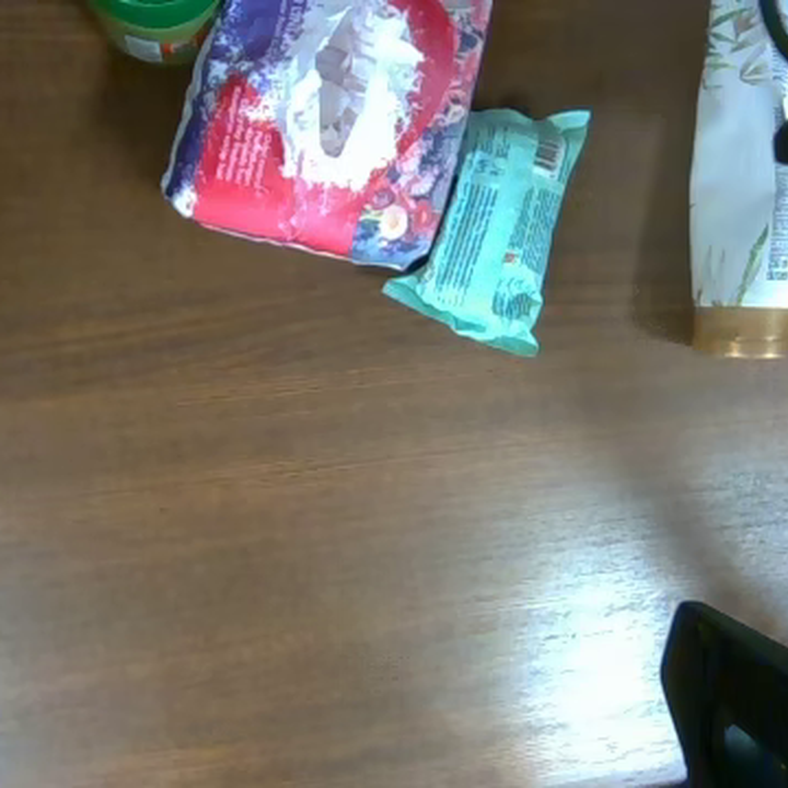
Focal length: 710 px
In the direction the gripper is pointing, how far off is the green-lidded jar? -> About 26.3 centimetres
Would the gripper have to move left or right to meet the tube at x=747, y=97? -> Right
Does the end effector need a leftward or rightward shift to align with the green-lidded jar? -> Left
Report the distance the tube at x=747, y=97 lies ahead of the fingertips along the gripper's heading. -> About 31.4 centimetres
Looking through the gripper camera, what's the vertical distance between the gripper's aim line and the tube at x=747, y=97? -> 5.1 centimetres up
